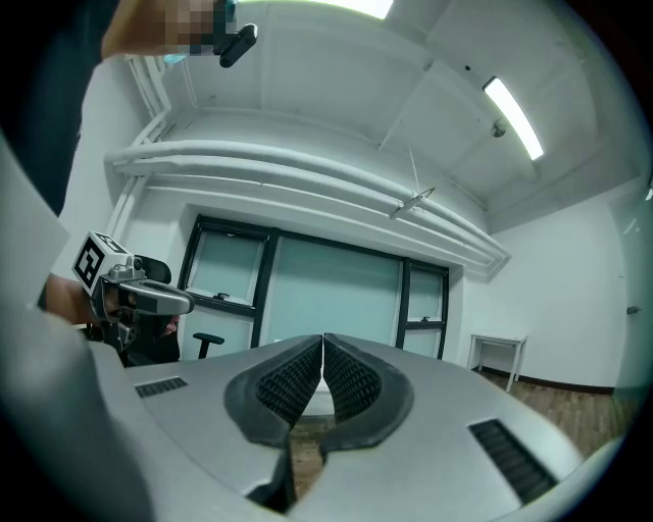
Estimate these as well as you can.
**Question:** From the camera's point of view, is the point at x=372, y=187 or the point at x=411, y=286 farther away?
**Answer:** The point at x=411, y=286.

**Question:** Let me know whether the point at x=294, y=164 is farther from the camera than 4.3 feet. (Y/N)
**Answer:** N.

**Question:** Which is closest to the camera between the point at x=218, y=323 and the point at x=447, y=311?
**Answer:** The point at x=218, y=323.

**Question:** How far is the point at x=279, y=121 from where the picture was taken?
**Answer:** 4.9 feet.

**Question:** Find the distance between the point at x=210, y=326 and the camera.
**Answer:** 4.3 feet.

